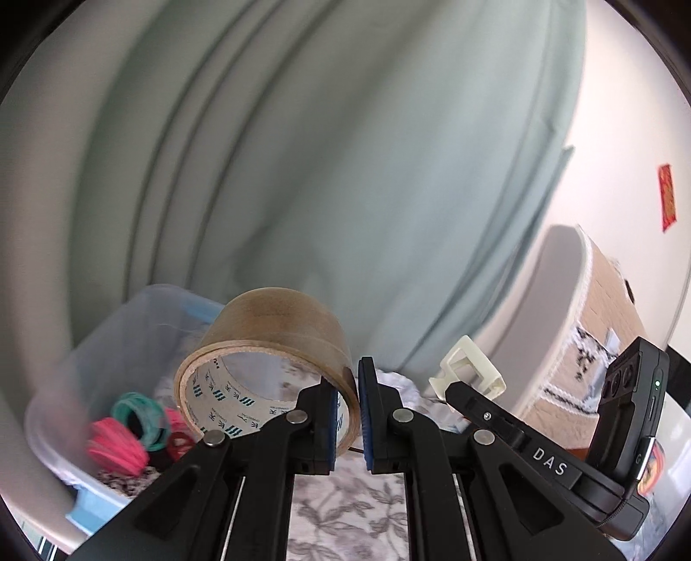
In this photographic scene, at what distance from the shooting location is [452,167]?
0.414 meters

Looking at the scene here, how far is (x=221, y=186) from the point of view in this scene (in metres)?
0.387

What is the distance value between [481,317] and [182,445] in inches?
23.71

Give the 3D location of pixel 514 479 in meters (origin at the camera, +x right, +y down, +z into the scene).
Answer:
(0.047, 0.050, 0.048)

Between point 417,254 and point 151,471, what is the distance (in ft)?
1.751

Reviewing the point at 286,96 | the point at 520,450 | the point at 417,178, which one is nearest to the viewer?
the point at 520,450

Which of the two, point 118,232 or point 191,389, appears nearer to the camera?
point 191,389

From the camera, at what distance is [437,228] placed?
45.9 centimetres

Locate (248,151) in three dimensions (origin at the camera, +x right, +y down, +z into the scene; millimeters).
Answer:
(-157, -242, 380)

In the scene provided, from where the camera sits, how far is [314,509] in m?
0.268

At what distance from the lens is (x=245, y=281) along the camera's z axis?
1.653 feet

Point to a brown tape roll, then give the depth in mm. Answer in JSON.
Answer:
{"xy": [268, 345], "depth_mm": 92}

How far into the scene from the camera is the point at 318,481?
12.37 inches

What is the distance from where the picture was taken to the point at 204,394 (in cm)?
12.5

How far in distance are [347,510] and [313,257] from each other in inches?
16.68

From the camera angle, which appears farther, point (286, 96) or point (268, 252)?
point (268, 252)

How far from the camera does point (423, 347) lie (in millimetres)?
564

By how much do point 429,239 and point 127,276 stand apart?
0.496 metres
